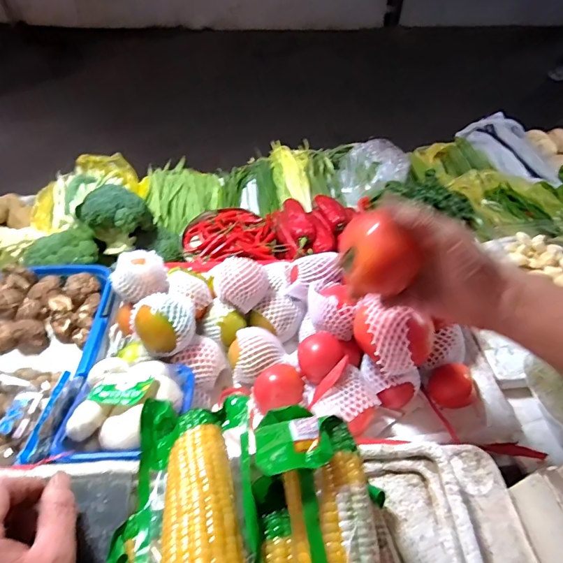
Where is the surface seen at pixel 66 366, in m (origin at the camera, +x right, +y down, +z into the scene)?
(-0.286, 0.113, 0.533)

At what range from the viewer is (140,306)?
1.641ft

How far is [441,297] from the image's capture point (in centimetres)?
36.7

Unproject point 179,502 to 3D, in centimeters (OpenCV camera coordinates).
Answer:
(-6.9, 14.9, 27.0)

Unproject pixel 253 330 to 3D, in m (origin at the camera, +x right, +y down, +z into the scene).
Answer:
(-0.039, 0.068, 0.550)

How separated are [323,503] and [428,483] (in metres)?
0.142

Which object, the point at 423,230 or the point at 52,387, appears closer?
the point at 423,230

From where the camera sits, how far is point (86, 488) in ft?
1.072

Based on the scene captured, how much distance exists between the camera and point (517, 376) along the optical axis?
0.506 meters

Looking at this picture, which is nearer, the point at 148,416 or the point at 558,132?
the point at 148,416

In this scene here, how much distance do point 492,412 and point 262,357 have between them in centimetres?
29.3

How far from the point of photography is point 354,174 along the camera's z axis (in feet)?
3.587

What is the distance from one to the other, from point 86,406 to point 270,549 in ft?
0.731

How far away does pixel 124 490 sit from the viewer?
1.085ft

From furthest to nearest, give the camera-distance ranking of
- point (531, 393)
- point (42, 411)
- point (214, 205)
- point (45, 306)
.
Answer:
point (214, 205), point (45, 306), point (531, 393), point (42, 411)

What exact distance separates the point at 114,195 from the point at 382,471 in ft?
1.998

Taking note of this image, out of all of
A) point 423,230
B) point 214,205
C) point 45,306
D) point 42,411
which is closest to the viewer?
point 423,230

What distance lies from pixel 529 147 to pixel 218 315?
3.506 feet

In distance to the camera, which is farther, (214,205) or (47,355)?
(214,205)

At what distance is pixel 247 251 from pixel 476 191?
1.775 ft

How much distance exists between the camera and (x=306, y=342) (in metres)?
0.501

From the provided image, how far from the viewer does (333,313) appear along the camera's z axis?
19.82 inches

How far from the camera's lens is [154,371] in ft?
1.470
